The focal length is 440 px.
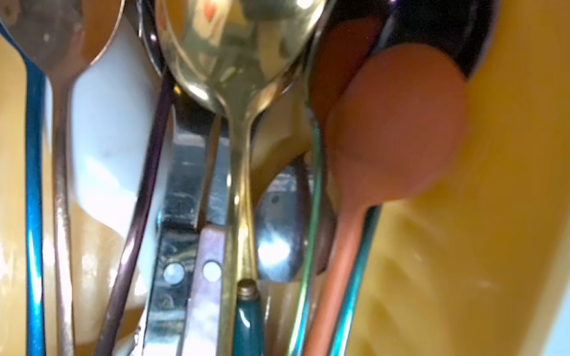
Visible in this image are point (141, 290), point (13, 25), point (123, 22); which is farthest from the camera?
point (141, 290)

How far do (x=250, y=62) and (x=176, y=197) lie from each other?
0.155 ft

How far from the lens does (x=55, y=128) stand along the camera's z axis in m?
0.116

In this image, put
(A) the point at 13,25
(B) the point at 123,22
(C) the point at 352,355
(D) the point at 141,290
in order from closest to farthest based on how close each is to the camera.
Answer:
(A) the point at 13,25 → (B) the point at 123,22 → (D) the point at 141,290 → (C) the point at 352,355

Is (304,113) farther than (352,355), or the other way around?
(352,355)

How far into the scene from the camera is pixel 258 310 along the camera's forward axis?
13.0 centimetres

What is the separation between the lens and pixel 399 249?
0.518 ft

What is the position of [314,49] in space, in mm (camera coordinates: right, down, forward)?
(7, -33, 121)

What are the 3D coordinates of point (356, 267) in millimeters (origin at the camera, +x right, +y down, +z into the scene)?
(20, 25, 141)

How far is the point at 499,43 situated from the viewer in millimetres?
121

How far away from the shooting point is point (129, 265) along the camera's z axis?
13.4cm

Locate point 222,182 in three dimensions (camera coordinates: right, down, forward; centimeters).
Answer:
(-1.9, 0.1, 12.5)

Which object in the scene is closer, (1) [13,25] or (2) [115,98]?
(1) [13,25]

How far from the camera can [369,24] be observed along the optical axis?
0.395ft

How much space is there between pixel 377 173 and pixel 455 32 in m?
0.040

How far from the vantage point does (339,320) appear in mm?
147

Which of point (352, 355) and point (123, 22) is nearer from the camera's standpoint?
point (123, 22)

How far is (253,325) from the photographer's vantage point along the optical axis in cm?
13.0

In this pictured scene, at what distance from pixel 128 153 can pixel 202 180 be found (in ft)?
0.081

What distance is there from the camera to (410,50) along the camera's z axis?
0.122 meters

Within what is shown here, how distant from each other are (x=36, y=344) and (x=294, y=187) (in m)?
0.098

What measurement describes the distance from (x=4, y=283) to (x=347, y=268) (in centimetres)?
12.0
